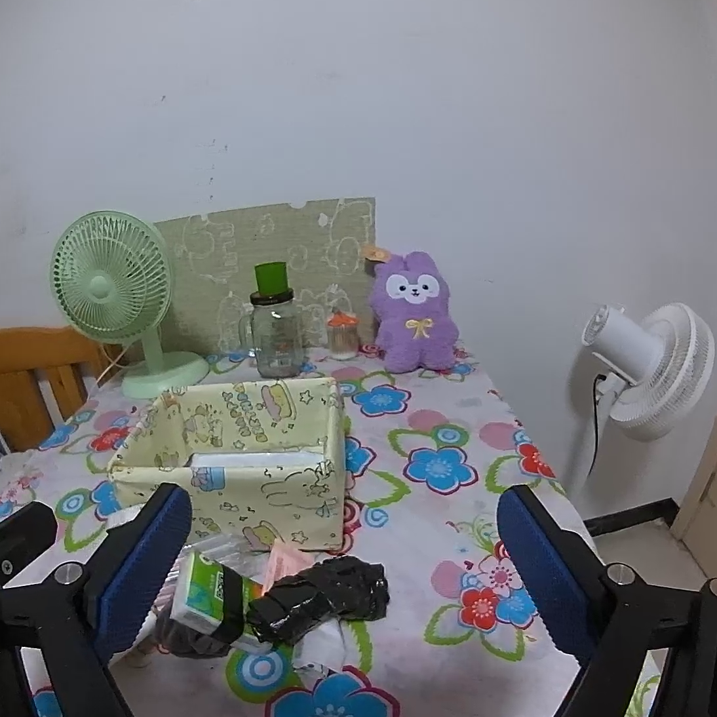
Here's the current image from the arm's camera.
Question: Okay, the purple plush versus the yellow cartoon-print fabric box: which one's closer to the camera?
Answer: yellow cartoon-print fabric box

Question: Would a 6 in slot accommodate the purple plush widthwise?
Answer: yes

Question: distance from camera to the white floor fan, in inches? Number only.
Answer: 23

